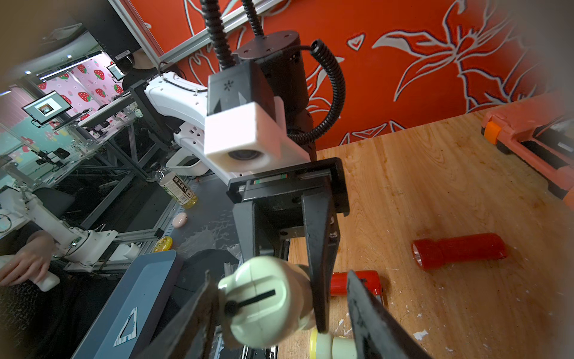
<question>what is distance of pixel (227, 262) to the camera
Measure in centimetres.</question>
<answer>53.5 cm.</answer>
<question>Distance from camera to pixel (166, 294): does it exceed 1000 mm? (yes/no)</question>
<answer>No.</answer>
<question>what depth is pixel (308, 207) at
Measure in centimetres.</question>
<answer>13.7 cm.</answer>
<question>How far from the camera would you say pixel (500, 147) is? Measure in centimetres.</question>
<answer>43.6 cm.</answer>
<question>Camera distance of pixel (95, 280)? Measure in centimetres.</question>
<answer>72.0 cm.</answer>
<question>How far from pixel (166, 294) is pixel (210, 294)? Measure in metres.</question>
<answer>0.571 m.</answer>
